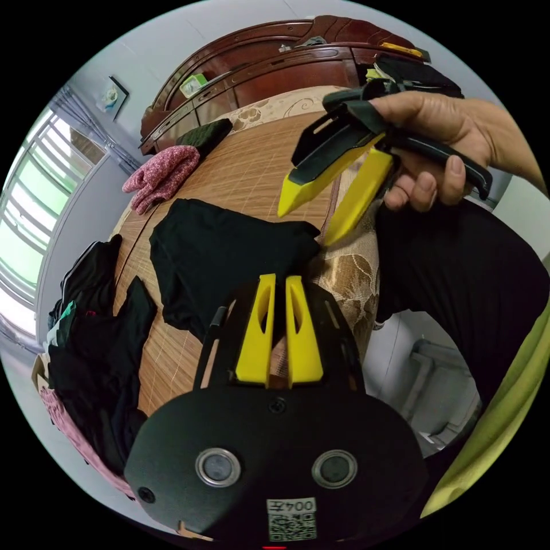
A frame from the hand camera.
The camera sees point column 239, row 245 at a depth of 28.7 cm.
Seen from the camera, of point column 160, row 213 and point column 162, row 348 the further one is point column 160, row 213.
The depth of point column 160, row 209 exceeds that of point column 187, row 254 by 26.3 cm.
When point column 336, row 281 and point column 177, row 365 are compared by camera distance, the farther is point column 177, row 365.
